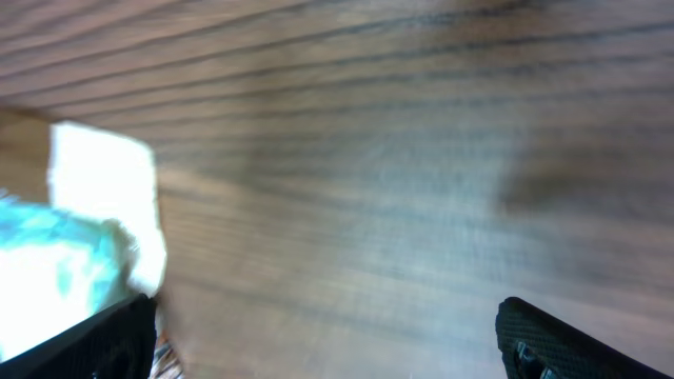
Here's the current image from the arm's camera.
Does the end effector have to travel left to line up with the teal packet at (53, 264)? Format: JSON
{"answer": true}
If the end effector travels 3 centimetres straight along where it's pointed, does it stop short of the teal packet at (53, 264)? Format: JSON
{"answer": true}
